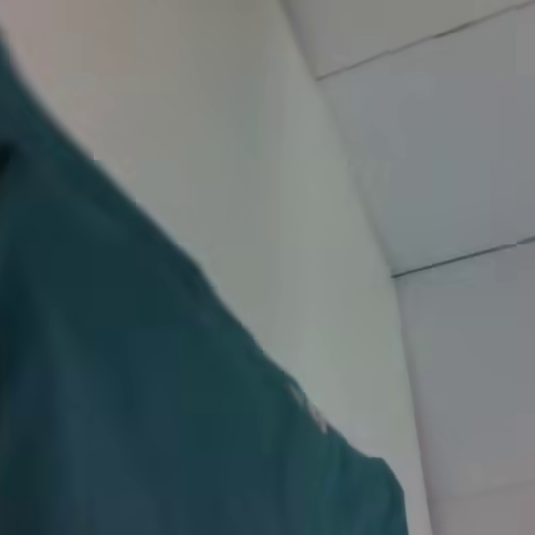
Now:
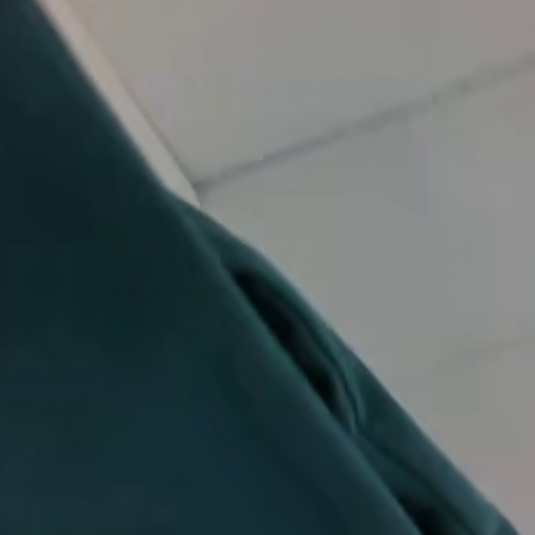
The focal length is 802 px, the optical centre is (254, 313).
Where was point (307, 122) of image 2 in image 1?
[512, 233]
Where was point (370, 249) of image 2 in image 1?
out of view
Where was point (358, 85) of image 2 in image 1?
out of view
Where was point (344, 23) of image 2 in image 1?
out of view
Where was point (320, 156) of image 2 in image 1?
[521, 265]
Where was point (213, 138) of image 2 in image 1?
[423, 239]
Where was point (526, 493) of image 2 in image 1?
out of view
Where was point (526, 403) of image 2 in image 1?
out of view
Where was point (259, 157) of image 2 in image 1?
[460, 261]
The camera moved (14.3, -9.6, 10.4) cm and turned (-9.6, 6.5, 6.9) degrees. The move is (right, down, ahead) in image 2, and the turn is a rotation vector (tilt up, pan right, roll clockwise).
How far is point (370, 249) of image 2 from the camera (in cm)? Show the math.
Match in image 1: out of view, so can't triangulate
Depth ~ 98.2 cm
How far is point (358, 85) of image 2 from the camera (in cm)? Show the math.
Match in image 1: out of view, so can't triangulate
Depth ~ 103.1 cm
